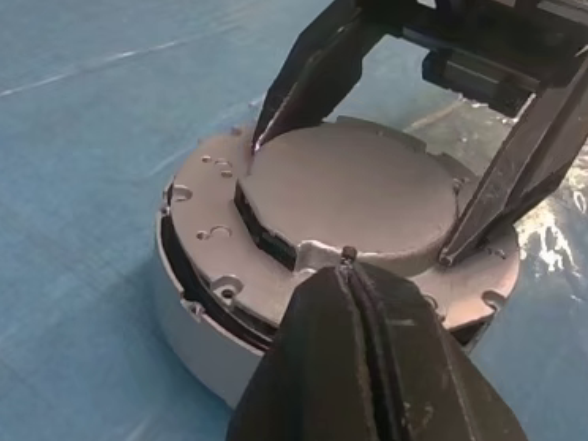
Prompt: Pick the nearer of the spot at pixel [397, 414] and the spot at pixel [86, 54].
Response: The spot at pixel [397, 414].

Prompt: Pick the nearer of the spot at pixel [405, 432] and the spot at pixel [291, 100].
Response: The spot at pixel [405, 432].

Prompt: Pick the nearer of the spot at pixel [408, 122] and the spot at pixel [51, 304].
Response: The spot at pixel [51, 304].

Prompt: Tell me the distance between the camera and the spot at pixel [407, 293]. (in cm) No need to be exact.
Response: About 8 centimetres.

